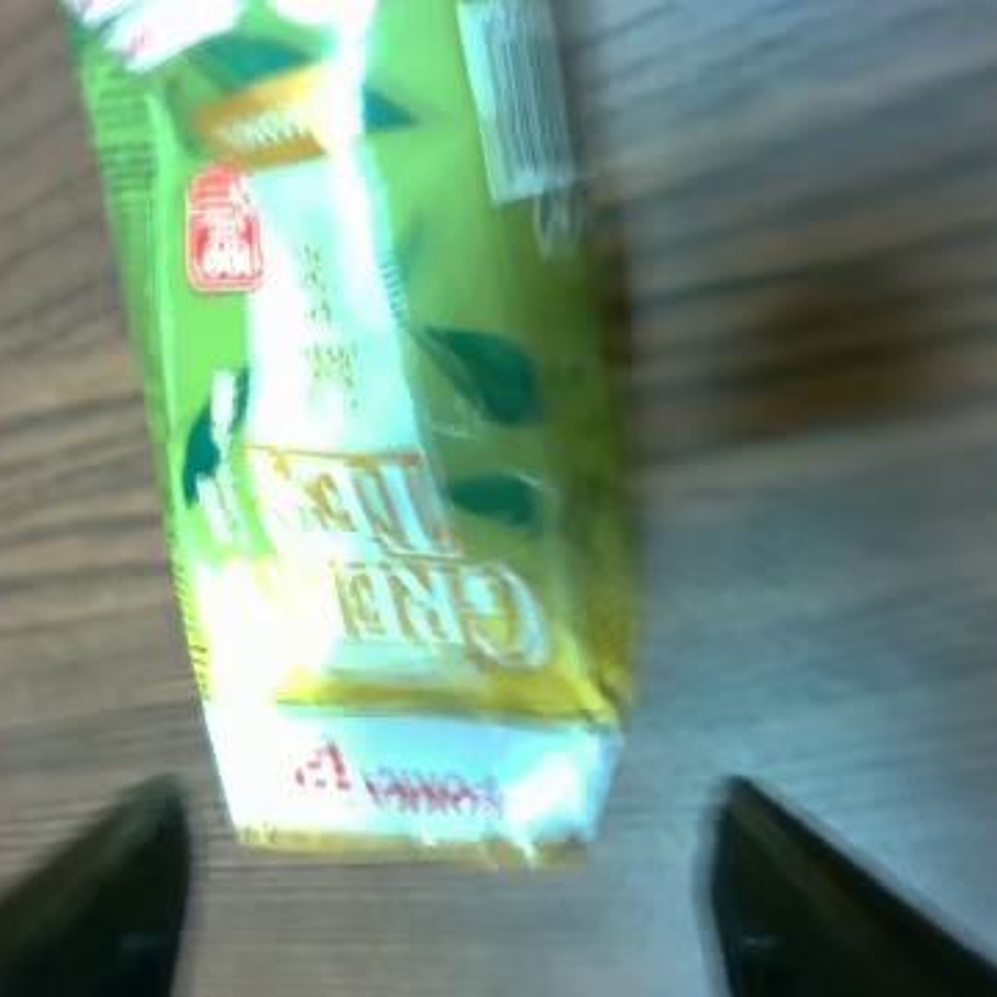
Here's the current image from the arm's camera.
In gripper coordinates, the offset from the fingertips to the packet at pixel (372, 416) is 0.9 cm to the left, 3.6 cm up and 2.7 cm forward.
